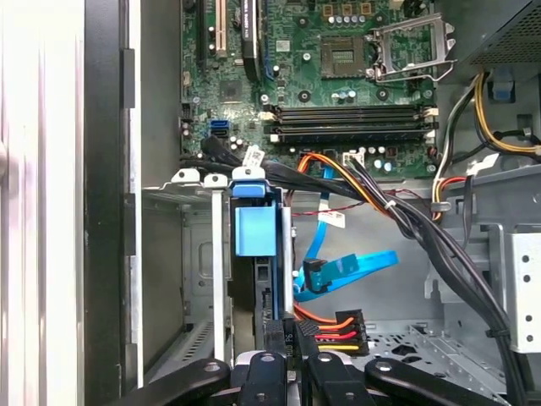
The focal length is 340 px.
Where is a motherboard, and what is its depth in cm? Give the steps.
Pixel: (279, 79)
Opposite edges: (182, 90), (434, 90)
Size in pixels = 434 − 182 = 252 px
Actual size ≈ 24.2 cm
Depth = focal length × actual size ÷ size in pixels = 340 × 24.2 ÷ 252 = 32.7 cm
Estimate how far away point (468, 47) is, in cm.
27.5
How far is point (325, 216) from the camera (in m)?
0.270
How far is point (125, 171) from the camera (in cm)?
17.0
